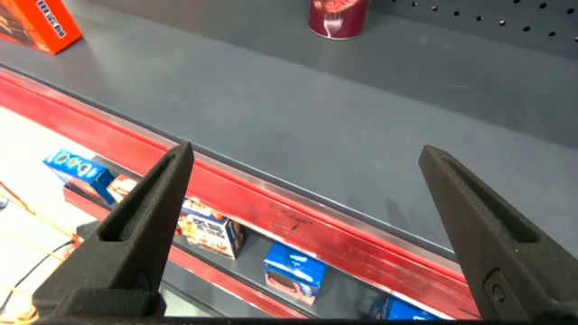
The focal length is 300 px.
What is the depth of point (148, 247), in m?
0.08
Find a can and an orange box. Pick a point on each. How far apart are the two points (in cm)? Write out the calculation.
Can: pixel (338, 16), depth ≈ 32.8 cm
Orange box: pixel (39, 26), depth ≈ 27.7 cm
Offset in the image plane ≈ 28.8 cm
Depth offset = 32.8 − 27.7 = 5.1 cm
Distance = √(offset in the image plane² + depth offset²) = √(28.8² + 5.1²) = 29.2 cm
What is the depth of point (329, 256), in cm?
23.4
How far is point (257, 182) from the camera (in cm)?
22.6
